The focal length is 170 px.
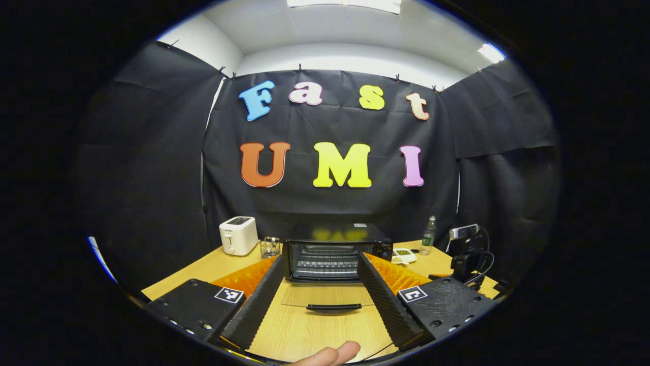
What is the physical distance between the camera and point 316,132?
2.881ft

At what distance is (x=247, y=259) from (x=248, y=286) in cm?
59.3

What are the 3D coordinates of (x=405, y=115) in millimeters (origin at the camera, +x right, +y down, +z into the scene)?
(558, -548, 885)

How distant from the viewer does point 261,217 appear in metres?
0.831

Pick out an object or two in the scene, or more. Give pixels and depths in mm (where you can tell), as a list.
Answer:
- handle (333,307): 303 mm
- black electric oven (332,253): 585 mm
- small wire rack (269,247)
- white toaster (238,236): 545 mm

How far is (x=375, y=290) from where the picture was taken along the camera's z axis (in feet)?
0.283

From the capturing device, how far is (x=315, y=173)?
0.859 m

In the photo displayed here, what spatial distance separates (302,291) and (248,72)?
1.560 m

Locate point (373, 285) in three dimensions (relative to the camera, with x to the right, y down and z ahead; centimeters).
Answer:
(3.6, 8.0, 9.2)

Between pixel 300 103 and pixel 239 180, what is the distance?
0.641 metres

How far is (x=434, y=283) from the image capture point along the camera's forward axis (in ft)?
0.190

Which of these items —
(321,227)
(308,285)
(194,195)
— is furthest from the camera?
(194,195)

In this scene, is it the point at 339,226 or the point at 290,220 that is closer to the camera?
the point at 339,226

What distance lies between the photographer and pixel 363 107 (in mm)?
896

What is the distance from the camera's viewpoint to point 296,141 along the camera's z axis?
0.873m

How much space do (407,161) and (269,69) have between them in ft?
4.096

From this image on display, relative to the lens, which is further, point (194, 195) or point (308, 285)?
point (194, 195)

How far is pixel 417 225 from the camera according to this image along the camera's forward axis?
843mm
